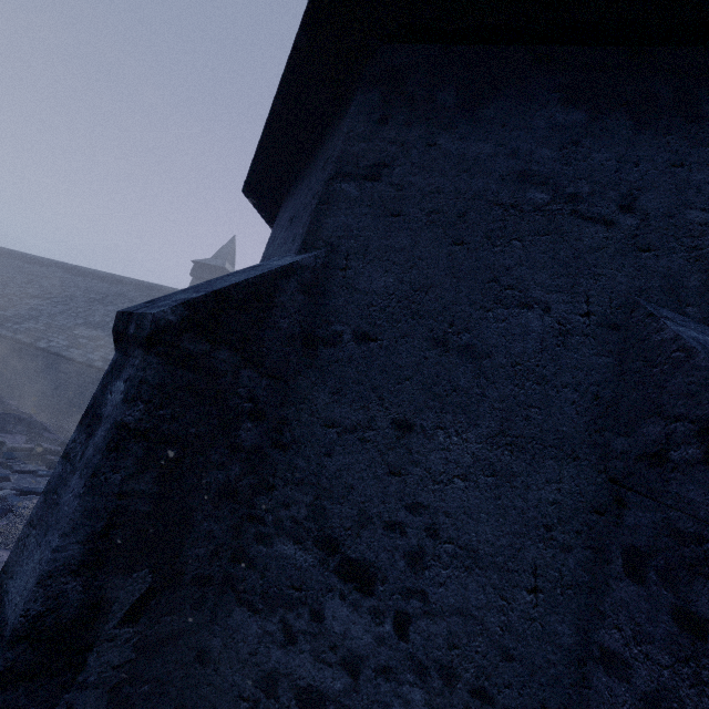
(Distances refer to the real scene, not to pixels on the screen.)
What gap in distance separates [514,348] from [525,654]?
1.82 m

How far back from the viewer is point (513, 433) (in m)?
2.34

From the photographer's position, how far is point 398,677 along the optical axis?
7.00 feet

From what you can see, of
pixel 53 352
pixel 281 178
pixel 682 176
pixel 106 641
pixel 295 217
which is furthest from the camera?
pixel 53 352

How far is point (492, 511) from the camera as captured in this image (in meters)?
2.25

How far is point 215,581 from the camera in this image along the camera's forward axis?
2.44m

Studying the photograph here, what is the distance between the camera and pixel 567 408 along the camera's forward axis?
2312mm

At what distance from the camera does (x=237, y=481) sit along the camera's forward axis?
2.50m

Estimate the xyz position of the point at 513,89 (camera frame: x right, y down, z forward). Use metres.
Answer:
(1.35, -2.25, 3.00)

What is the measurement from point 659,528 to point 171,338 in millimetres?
2776

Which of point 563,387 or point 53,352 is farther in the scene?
point 53,352

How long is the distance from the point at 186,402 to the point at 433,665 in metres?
2.15

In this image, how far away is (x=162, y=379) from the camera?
79.0 inches

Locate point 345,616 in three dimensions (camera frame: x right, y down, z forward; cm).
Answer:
(-6, 168, 227)

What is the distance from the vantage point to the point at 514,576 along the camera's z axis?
2.14 meters

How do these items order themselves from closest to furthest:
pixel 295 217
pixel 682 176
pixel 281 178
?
pixel 682 176, pixel 295 217, pixel 281 178

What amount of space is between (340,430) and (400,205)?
1.89m

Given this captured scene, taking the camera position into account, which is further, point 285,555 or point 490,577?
point 285,555

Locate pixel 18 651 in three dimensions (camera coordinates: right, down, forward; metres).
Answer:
(-1.60, 1.42, 1.69)

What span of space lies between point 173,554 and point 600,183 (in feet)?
12.8

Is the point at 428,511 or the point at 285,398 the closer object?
the point at 428,511

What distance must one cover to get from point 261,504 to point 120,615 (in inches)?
37.2

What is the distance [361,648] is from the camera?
2.21m
